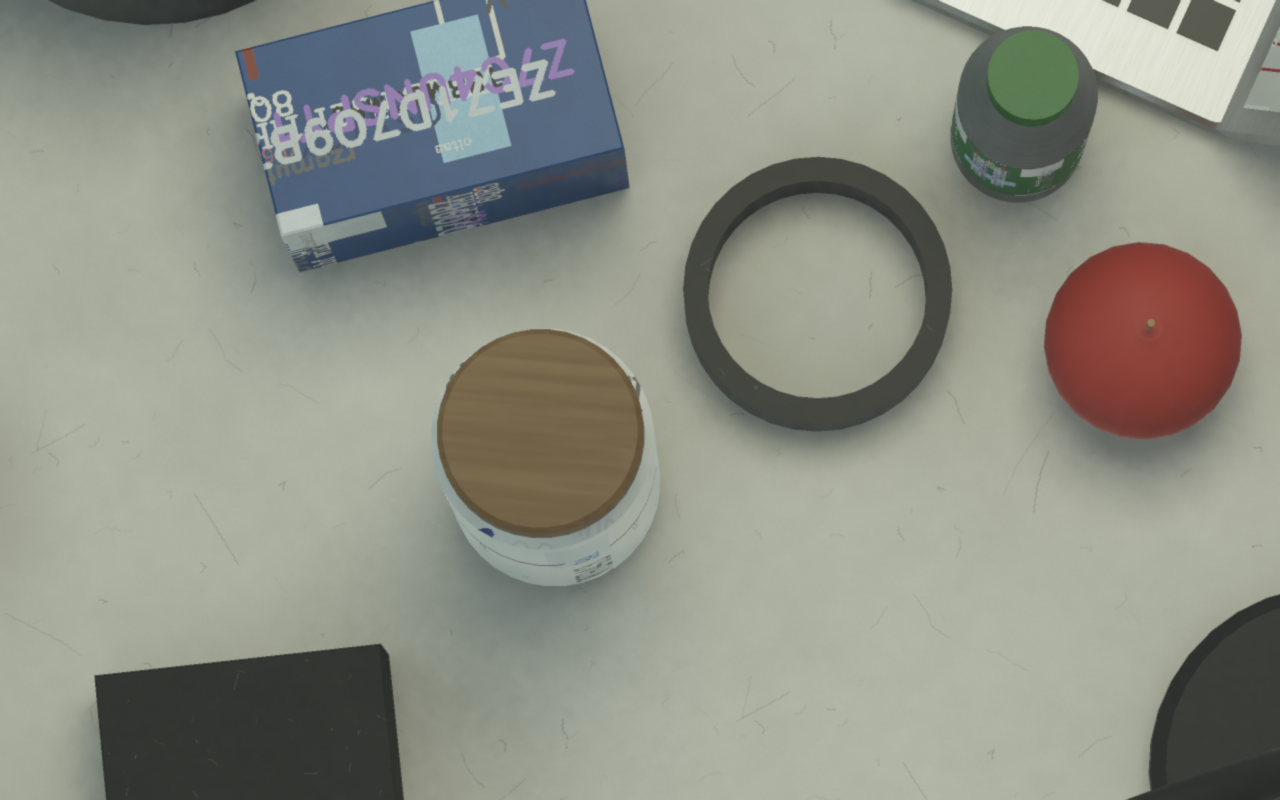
- depth of the jar at x=547, y=456
Roughly is fine.
- Around 177 cm.
- Estimate depth: the box at x=430, y=123. Roughly is fine.
- Looks like 185 cm.
- Let me know the depth of the surface at x=1155, y=250. Roughly is fine.
- Somewhere near 187 cm.
- what's the real distance the bottle at x=1023, y=113 to the jar at x=547, y=456
Roughly is fine.
- About 20 cm, straight-line.
- Depth of the bottle at x=1023, y=113 from the viewer? Roughly is fine.
- Approximately 181 cm.
- So how far away from us is the surface at x=880, y=703 in this picture? Roughly is fine.
- Roughly 190 cm from the viewpoint.
